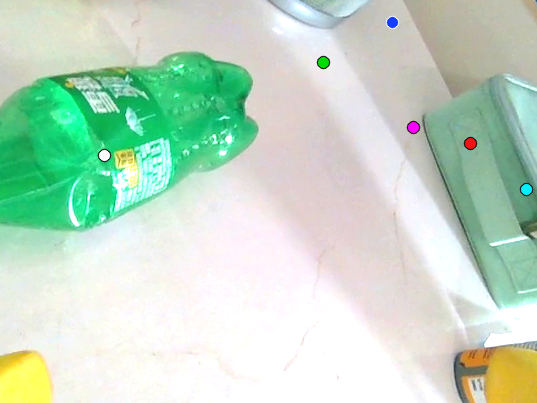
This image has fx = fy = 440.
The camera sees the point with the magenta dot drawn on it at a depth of 0.48 metres.
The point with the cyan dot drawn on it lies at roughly 0.42 metres from the camera.
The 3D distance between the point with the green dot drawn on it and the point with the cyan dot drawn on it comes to 0.23 metres.
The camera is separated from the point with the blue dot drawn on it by 0.56 metres.
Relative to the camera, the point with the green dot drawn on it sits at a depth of 0.41 metres.
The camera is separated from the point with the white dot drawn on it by 0.16 metres.
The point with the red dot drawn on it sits 0.46 metres from the camera.
